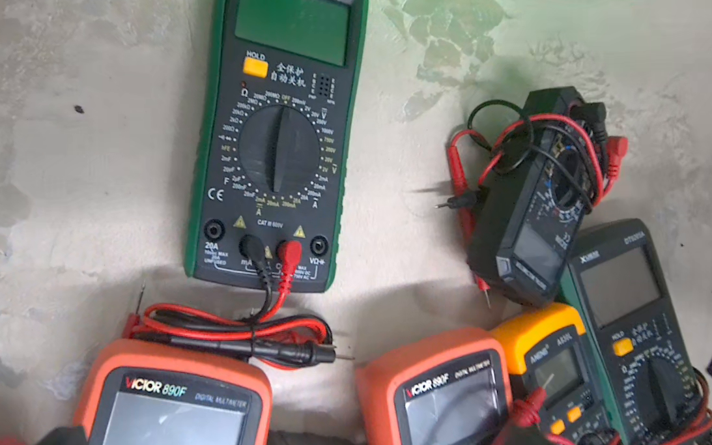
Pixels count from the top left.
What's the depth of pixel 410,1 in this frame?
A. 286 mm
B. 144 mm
A

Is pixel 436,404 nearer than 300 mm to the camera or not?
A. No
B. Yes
B

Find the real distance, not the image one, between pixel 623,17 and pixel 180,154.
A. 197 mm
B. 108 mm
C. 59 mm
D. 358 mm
D

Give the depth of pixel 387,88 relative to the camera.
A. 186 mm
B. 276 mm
B

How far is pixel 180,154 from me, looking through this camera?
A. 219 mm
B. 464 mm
A

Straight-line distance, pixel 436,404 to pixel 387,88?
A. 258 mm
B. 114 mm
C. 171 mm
C

